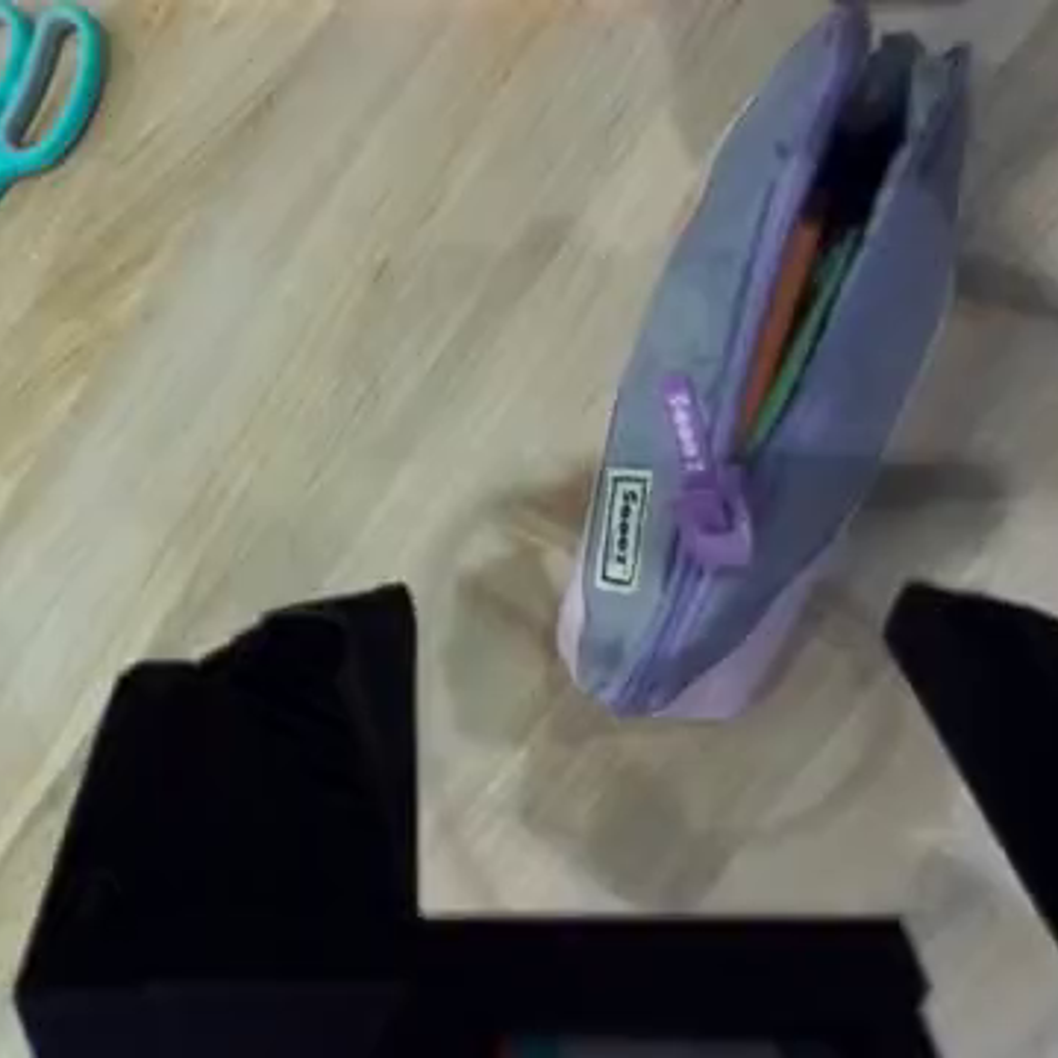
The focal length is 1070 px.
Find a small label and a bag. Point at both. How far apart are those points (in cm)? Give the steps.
Small label: pixel (630, 483), depth: about 32.7 cm
Bag: pixel (806, 289), depth: about 28.9 cm
Gap across the image: about 6.4 cm
Depth gap = 32.7 - 28.9 = 3.8 cm
Straight-line distance = sqrt(gap across the image^2 + depth gap^2) = sqrt(6.4^2 + 3.8^2) = 7.4 cm
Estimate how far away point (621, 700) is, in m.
0.34
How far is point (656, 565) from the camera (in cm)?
31.3
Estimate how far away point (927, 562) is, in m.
0.37
